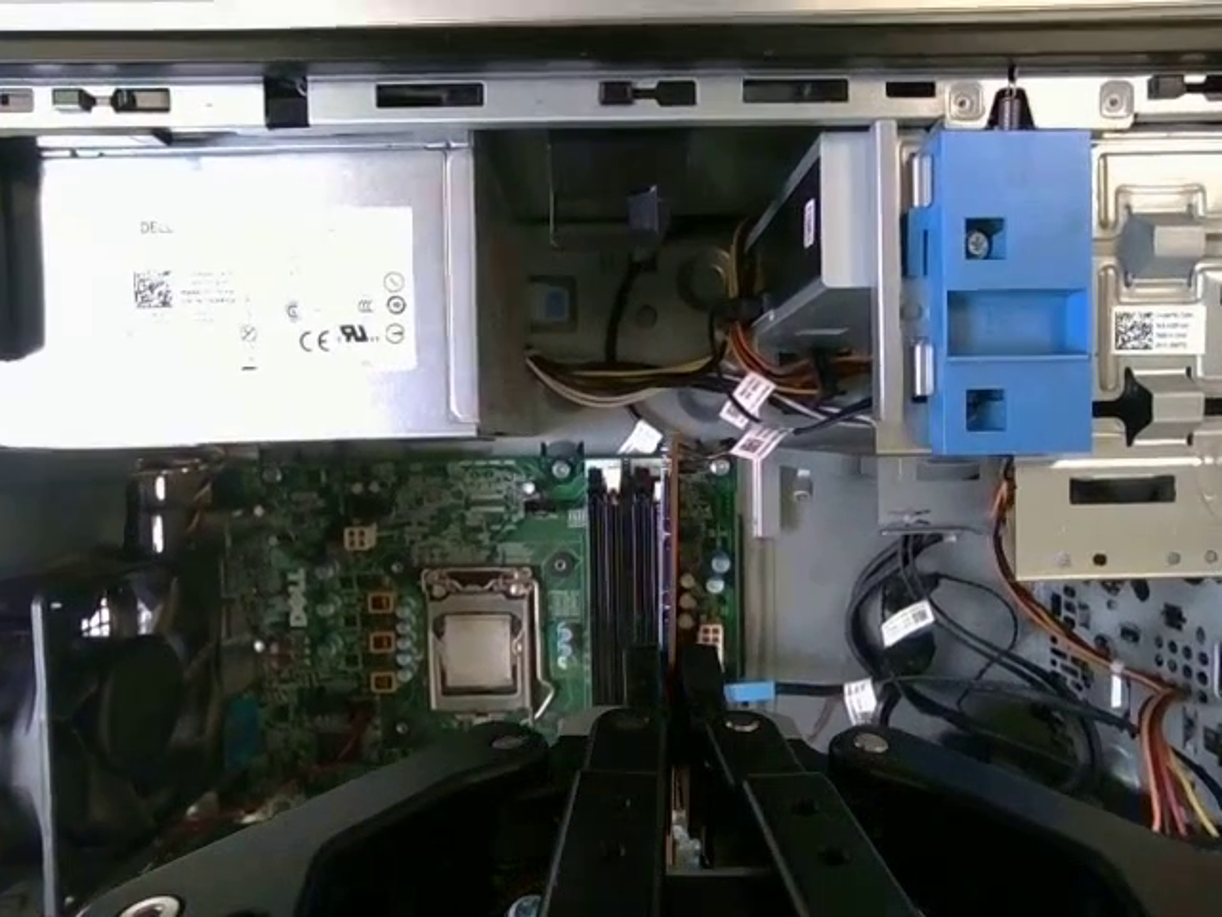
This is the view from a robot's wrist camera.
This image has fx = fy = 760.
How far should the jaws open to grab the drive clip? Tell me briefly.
Width-wise, the drive clip comes in at 1.8 in.
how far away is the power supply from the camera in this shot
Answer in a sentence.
From the lens, the power supply is about 7.8 in away.
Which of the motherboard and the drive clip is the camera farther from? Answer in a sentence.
Comparing the motherboard with the drive clip, the object at greater depth is the motherboard.
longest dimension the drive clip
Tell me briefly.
Tip to tip, the drive clip measures about 3.2 in.
